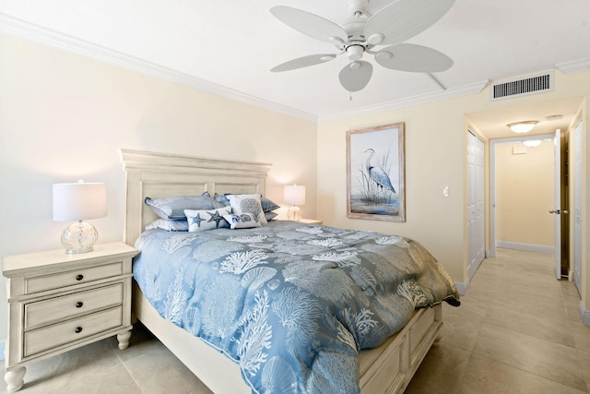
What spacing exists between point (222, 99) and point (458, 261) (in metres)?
3.47

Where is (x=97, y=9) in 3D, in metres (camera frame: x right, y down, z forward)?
(-1.36, -1.29, 1.88)

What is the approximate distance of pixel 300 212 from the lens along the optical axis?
4.02 m

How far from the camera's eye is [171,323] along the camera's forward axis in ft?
6.10

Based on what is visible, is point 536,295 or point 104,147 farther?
point 536,295

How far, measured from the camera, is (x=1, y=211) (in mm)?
2021

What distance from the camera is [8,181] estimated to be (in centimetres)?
204

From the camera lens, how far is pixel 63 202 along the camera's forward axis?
198 centimetres

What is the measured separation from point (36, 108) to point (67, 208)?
89 centimetres

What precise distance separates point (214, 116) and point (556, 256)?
488 cm

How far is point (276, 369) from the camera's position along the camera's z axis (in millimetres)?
1051

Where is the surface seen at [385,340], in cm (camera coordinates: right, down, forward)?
(47, 75, 142)

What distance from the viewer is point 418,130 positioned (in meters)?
3.58

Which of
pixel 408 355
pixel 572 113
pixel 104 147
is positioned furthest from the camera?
pixel 572 113

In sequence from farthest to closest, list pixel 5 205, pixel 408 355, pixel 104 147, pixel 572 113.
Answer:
pixel 572 113, pixel 104 147, pixel 5 205, pixel 408 355

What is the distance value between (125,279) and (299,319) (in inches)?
67.9

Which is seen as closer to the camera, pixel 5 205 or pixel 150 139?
pixel 5 205

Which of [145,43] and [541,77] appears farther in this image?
[541,77]

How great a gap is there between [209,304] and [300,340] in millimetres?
642

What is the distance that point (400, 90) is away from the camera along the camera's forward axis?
11.0 ft

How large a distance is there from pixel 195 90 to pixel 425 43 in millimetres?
2358

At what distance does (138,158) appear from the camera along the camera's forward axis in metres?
2.61

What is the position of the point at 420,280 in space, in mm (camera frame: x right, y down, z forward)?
(872, 575, 1895)
